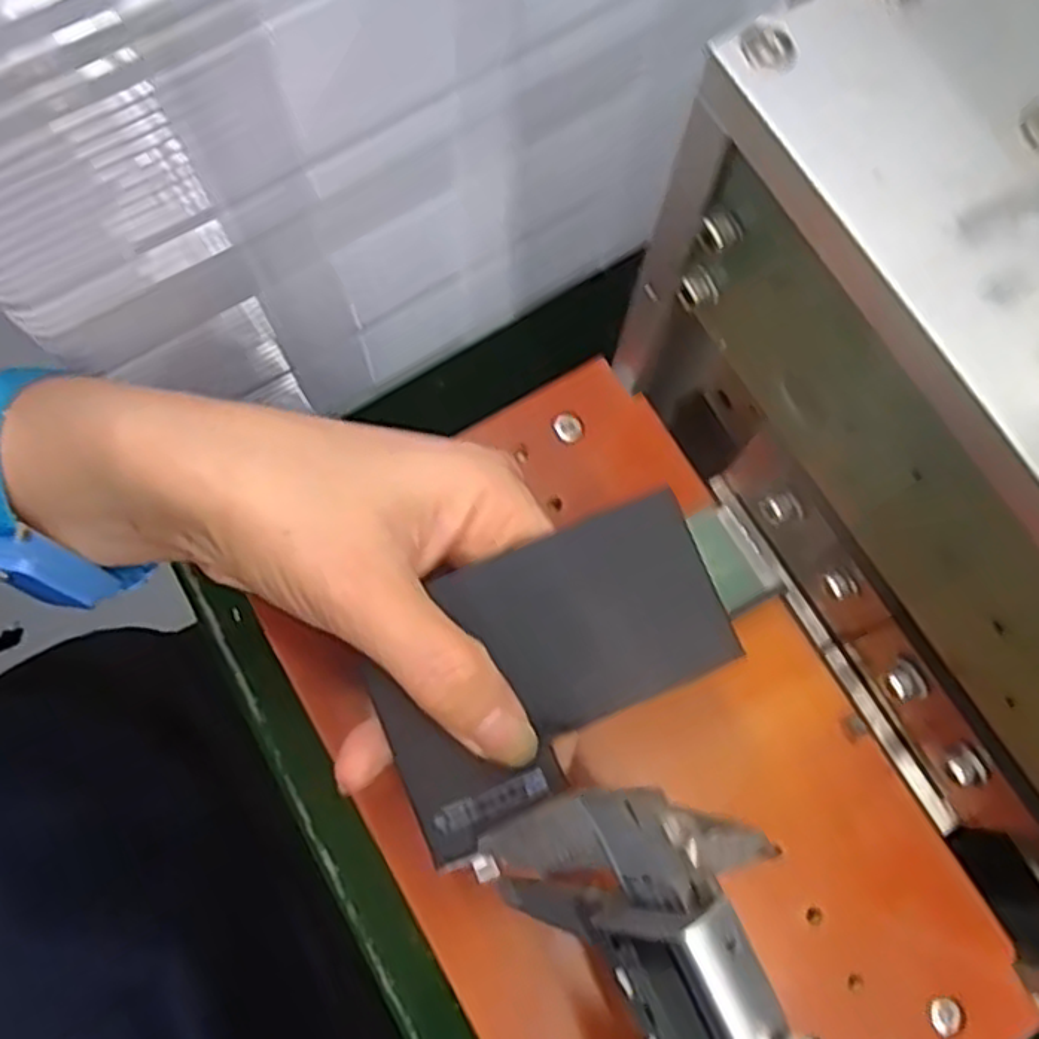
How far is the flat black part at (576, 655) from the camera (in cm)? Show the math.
Endpoints: (391, 753), (724, 603)
True size ≈ 9.0 cm
Size in the image = √((724 - 391)² + (753 - 603)²) = 365 px
Focal length ≈ 920 px
Distance = focal length × true size / size in the image = 920 × 9.0 / 365 = 22.7 cm
